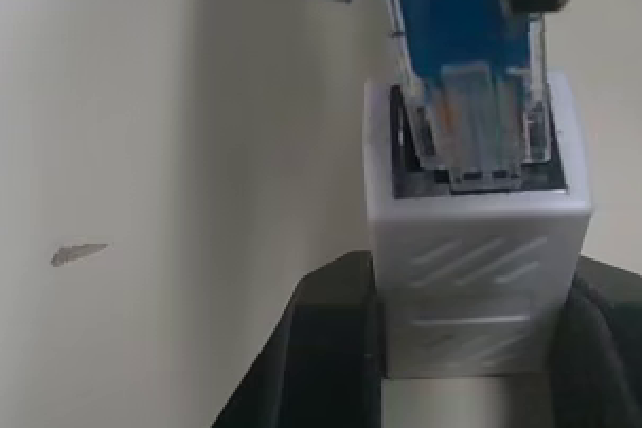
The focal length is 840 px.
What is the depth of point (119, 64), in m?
0.126
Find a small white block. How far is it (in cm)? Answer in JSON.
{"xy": [471, 265], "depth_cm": 7.9}
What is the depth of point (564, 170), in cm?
7.6
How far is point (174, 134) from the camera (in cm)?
11.8
